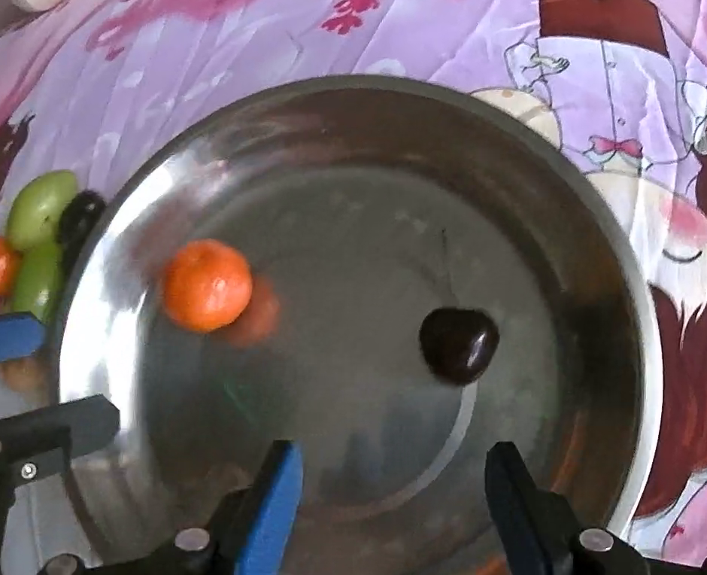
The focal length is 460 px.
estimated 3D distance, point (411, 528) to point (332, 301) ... 9.4cm
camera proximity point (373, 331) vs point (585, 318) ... point (585, 318)
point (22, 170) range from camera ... 25.8cm
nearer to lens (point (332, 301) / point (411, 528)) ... point (411, 528)
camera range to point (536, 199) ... 16.1cm
